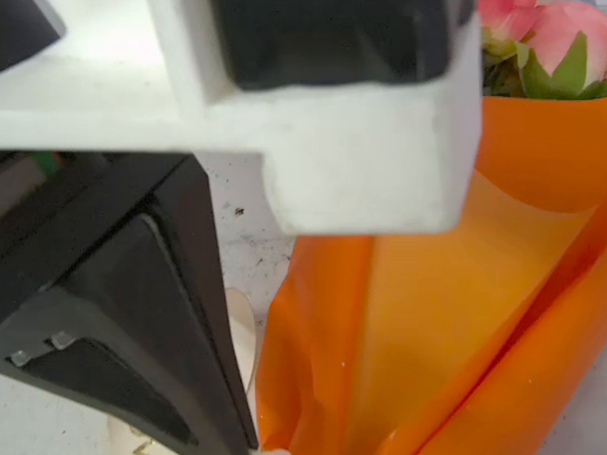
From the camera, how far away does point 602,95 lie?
12.03 inches

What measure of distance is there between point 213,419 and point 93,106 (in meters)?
0.086

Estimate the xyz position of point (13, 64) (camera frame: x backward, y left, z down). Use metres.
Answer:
(-0.108, 0.060, -0.031)

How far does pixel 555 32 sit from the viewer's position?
0.303m

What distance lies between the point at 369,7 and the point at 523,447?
18.7 centimetres

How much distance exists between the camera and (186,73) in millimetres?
70

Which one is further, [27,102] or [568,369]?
[568,369]

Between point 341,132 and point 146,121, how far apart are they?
0.092ft

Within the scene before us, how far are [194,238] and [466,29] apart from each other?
0.084 metres

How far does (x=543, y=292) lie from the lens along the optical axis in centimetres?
23.0

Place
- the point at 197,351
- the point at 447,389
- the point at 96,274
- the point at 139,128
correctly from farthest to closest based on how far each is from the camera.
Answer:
the point at 447,389, the point at 197,351, the point at 96,274, the point at 139,128

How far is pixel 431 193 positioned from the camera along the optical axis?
7.1 centimetres

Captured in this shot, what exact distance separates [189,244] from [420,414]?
0.363ft

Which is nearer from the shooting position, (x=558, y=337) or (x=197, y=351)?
(x=197, y=351)

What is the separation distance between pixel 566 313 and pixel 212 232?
0.147 metres

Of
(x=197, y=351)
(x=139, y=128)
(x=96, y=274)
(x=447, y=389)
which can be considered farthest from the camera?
(x=447, y=389)

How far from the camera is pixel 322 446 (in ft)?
0.663

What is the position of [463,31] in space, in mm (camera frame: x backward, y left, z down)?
(-66, -19, -22)

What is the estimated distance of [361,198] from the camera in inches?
2.93

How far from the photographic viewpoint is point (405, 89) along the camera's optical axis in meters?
0.064

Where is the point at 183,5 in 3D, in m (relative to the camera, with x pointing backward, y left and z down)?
(-0.066, 0.015, -0.026)

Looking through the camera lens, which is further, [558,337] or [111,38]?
[558,337]

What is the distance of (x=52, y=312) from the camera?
4.33 inches
